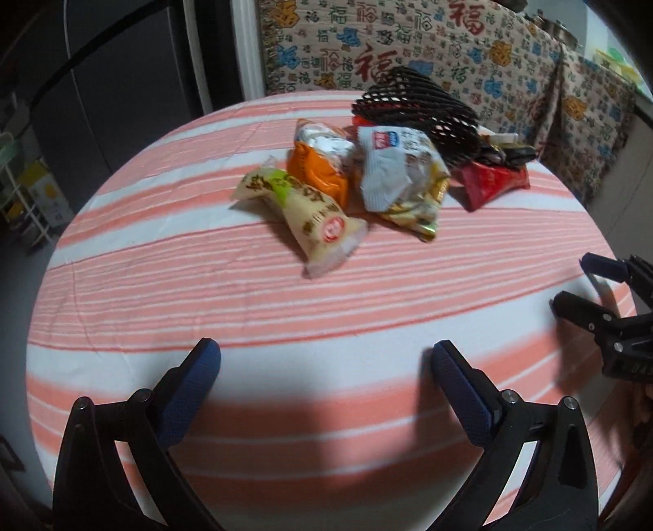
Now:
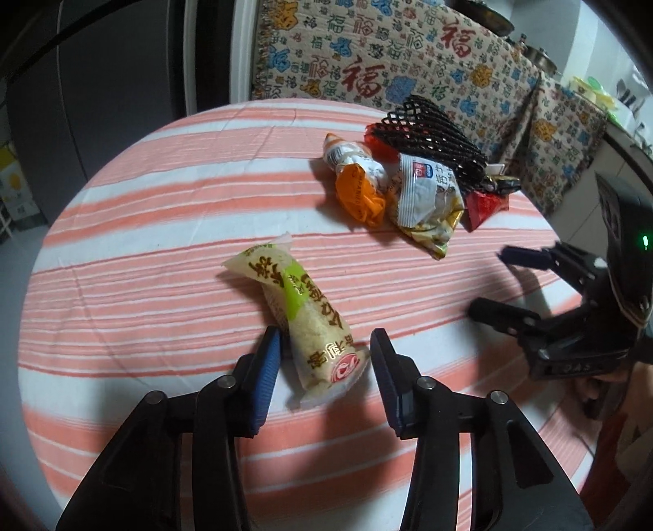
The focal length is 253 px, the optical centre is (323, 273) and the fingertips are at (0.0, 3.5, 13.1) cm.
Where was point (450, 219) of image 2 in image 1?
[434, 191]
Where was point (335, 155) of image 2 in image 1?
[299, 139]
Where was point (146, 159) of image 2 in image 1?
[144, 166]
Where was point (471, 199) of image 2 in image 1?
[469, 172]
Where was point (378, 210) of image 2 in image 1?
[335, 192]
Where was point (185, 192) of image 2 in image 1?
[165, 193]
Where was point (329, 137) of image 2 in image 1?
[300, 122]
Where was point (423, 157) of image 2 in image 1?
[396, 125]
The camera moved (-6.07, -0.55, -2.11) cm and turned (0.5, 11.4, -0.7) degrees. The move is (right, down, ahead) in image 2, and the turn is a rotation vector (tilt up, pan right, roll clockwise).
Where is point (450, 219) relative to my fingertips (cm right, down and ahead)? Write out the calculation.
Same point in image 1: (434, 191)
Lens distortion: too large to triangulate
Depth by eye ~ 16.9 cm
Right of the camera ~ 9.5 cm
Down from the camera ~ -4.1 cm
Offset = (right, down, depth) - fingertips = (9.5, -4.1, 16.9) - (0.0, 3.5, 13.1) = (9.5, -7.6, 3.8) cm
Would the fingertips close on that exact spot? no
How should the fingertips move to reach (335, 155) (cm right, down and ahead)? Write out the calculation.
Same point in image 1: (299, 139)
Lens distortion: significant, but it mostly cancels in the depth
Corrected for the turn = (299, 139) rotated by (-0.5, -11.4, 0.7) degrees = (248, 136)
Parallax in x = 248 - 335 = -87 px
Pixels from centre = 248 - 323 = -75 px
Depth = (focal length * move right - pixels from centre * move ahead) / parallax = (253 * (-6.07) - (-75) * (-2.11)) / (-87) = (-1535.71 - 158.25) / (-87) = -1693.96 / (-87) = 19.5 cm
Right of the camera ~ 1.0 cm
Down from the camera ~ -9.8 cm
Offset = (right, down, depth) - fingertips = (1.0, -9.8, 19.5) - (0.0, 3.5, 13.1) = (1.0, -13.3, 6.4) cm
Would the fingertips close on that exact spot? no
